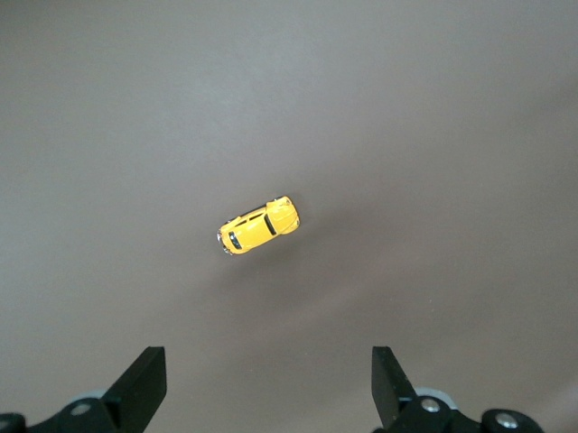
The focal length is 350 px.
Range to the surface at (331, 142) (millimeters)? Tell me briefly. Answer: From the viewpoint of this photo, the surface at (331, 142) is 455 millimeters away.
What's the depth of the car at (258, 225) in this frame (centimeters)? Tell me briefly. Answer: The car at (258, 225) appears at a camera distance of 44.3 centimeters.
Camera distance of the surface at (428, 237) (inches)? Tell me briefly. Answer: The surface at (428, 237) sits 19.5 inches from the camera.
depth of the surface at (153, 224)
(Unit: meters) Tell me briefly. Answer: Relative to the camera, the surface at (153, 224) sits at a depth of 0.464 meters.
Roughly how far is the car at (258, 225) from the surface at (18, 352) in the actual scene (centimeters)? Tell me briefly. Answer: As the crow flies, the car at (258, 225) to the surface at (18, 352) is 39.4 centimeters.
